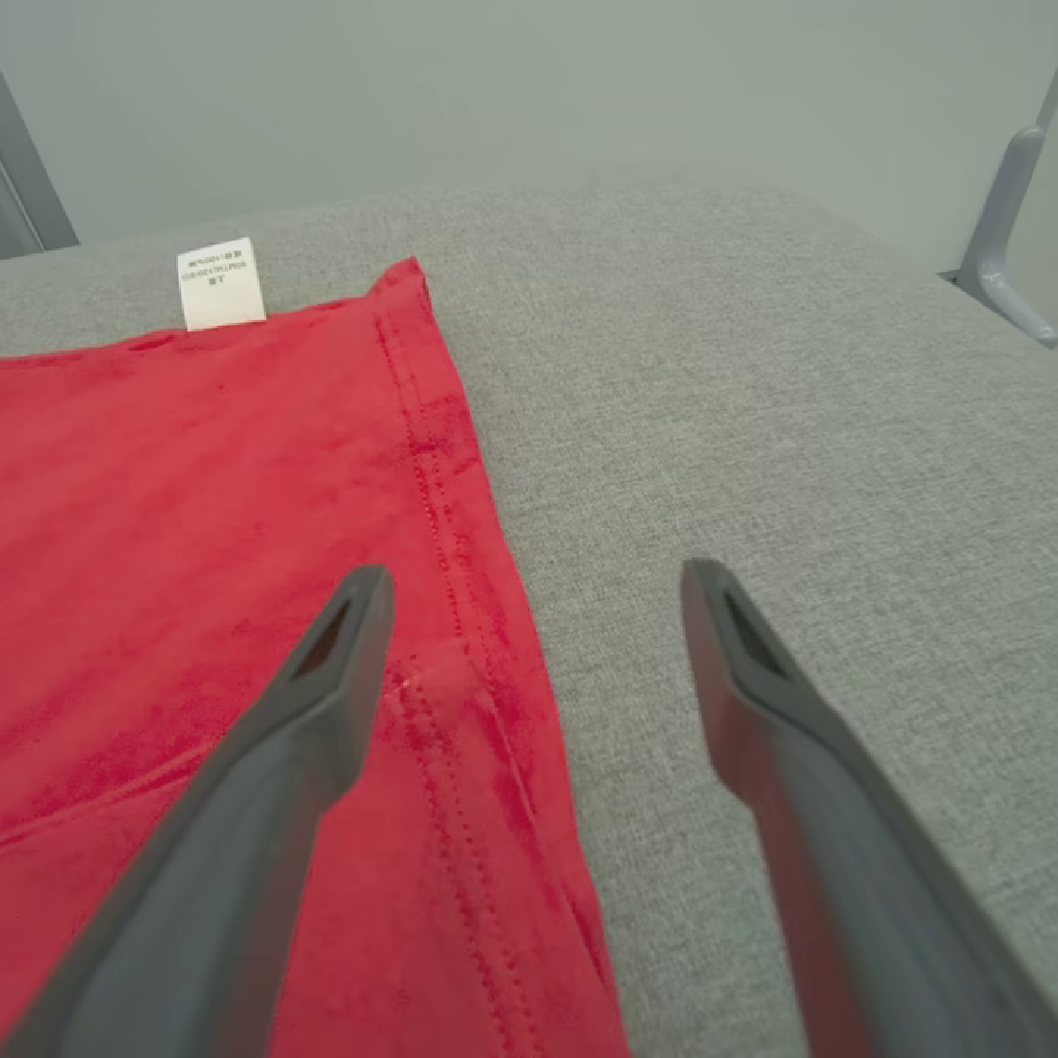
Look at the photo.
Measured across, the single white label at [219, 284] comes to 3 centimetres.
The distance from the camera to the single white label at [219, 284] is 25 centimetres.
